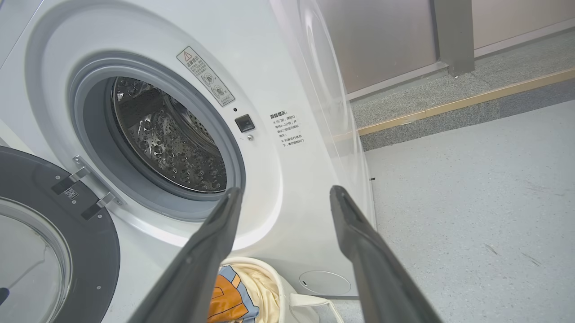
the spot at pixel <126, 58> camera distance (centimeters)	30
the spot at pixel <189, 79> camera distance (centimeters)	30
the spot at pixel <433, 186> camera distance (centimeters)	70
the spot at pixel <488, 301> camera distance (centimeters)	42
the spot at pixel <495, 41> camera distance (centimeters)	92
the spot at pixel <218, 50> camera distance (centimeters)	25
